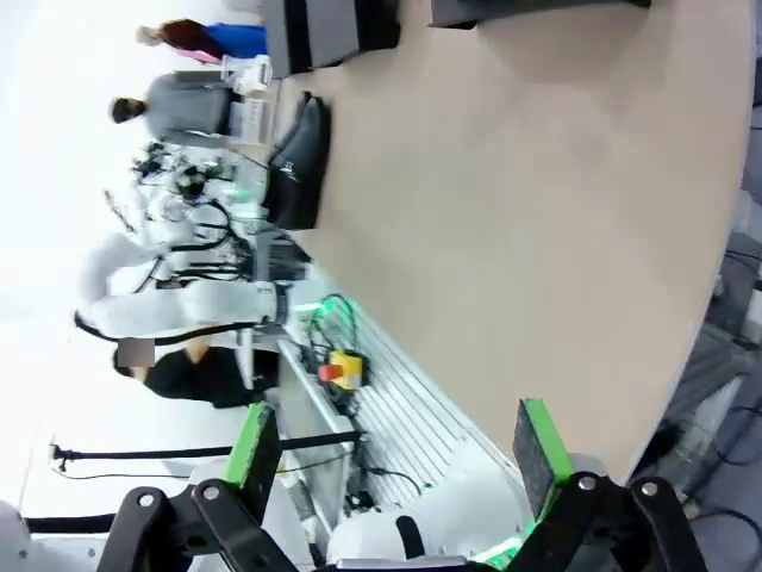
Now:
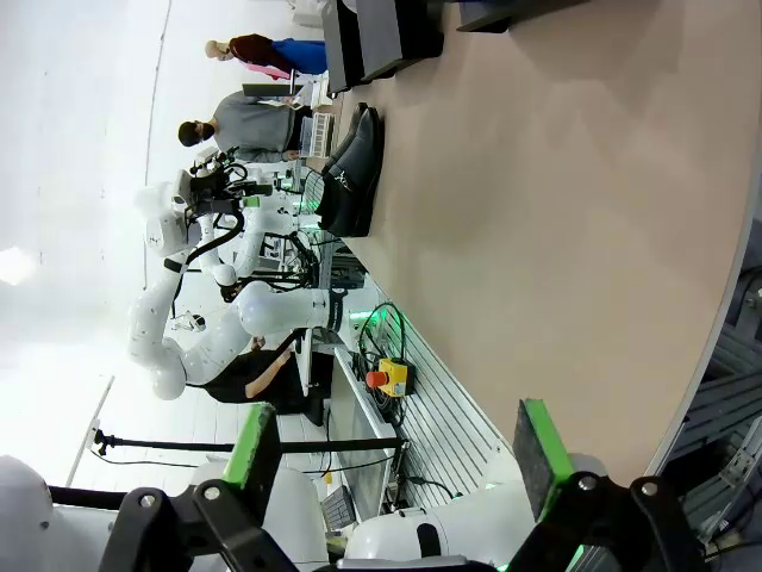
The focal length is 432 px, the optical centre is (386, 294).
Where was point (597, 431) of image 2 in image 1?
[580, 425]
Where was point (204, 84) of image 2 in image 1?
[134, 72]
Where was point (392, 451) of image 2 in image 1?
[351, 444]
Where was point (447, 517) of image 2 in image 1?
[421, 509]
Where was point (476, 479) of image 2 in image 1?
[442, 468]
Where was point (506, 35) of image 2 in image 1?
[474, 32]
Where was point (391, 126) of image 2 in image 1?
[339, 116]
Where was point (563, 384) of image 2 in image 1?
[543, 380]
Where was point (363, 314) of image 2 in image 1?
[309, 306]
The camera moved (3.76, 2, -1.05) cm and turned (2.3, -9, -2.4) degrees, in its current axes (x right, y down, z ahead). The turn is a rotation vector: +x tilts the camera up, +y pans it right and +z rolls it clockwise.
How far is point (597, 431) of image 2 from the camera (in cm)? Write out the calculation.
In image 1: (580, 425)
Lens distortion: too large to triangulate
Depth by eye ≈ 29.1 cm
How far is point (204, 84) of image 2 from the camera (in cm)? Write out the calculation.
In image 1: (134, 72)
Lens distortion: too large to triangulate
Depth by eye ≈ 380.9 cm
